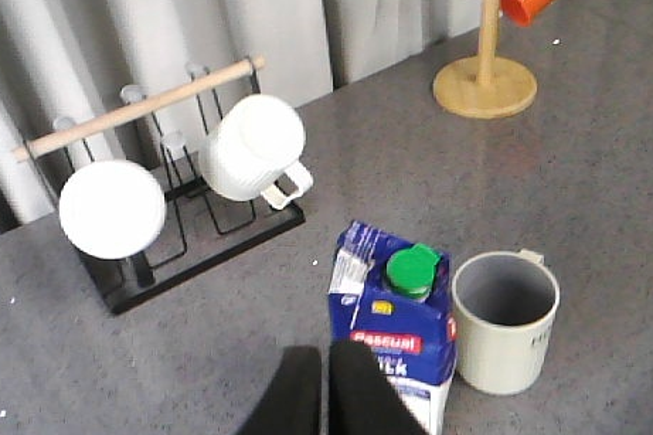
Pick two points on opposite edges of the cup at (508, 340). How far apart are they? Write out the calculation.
True size ≈ 11.8 cm
Endpoints: (503, 251), (511, 392)
Size in the image = √((511 − 503)² + (392 − 251)²) = 141 px
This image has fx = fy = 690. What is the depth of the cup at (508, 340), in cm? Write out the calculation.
Distance = focal length × true size ÷ size in the image = 690 × 11.8 ÷ 141 = 57.7 cm
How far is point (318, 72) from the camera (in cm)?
91.1
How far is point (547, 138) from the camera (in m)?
0.829
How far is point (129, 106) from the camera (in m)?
0.647
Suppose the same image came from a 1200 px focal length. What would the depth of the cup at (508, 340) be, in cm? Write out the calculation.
Distance = focal length × true size ÷ size in the image = 1200 × 11.8 ÷ 141 = 100.4 cm
